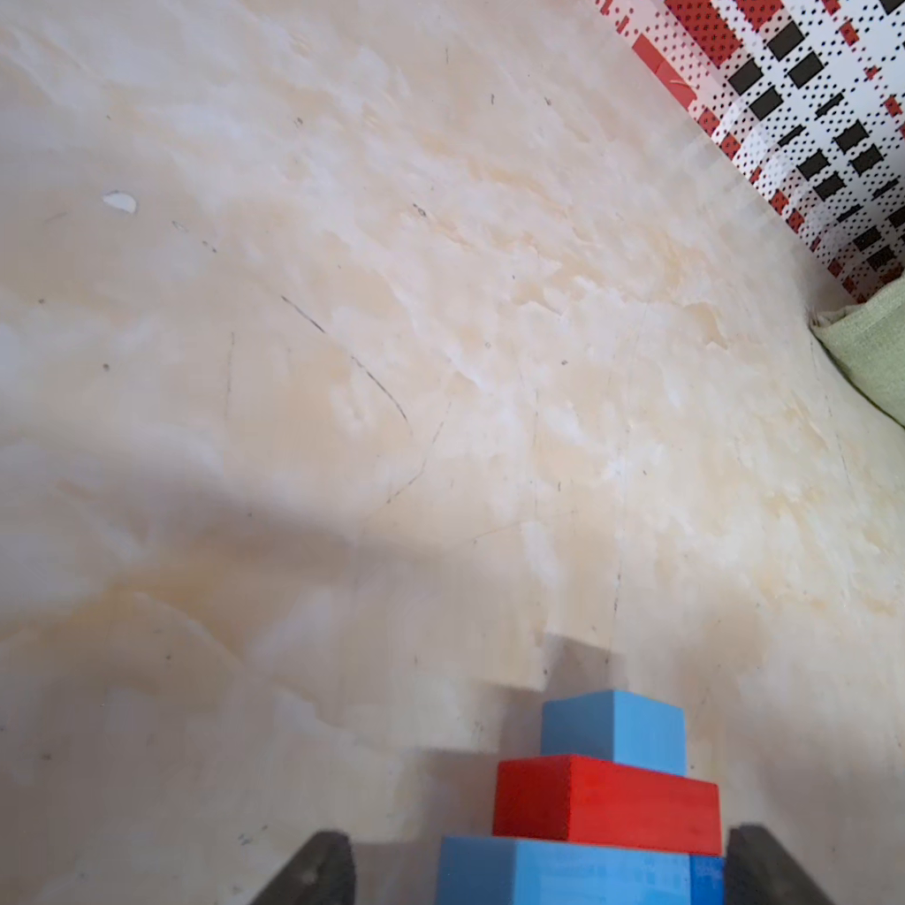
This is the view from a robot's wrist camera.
Query: Work out how far the small blue brick at [612, 724] is from the camera's viewpoint.
Result: 0.170 m
Query: How long is the small blue brick at [612, 724] at its longest point?
Result: 0.045 m
